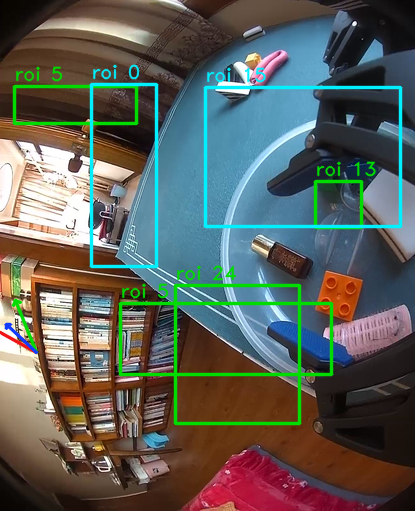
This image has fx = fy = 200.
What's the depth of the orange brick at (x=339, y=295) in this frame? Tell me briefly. Approximately 12.1 cm.
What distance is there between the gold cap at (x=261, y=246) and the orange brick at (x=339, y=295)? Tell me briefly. Straight line: 8.1 cm.
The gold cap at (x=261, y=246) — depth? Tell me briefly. Around 17.4 cm.
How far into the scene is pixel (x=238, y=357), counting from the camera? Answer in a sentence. The camera is 101.4 cm from pixel (x=238, y=357).
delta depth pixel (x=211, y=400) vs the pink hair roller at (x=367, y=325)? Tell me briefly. Roughly 98.9 cm farther from the camera.
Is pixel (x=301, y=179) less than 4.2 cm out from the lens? No
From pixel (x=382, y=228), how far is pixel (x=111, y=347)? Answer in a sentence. They're about 134.3 cm apart.
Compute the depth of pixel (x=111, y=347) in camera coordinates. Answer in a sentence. I'd say 101.7 cm.
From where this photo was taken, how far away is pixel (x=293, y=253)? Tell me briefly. Estimated at 15.1 cm.
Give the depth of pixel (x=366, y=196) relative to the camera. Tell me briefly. 10.4 cm from the camera.
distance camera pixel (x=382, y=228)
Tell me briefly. Estimated at 10.0 cm.
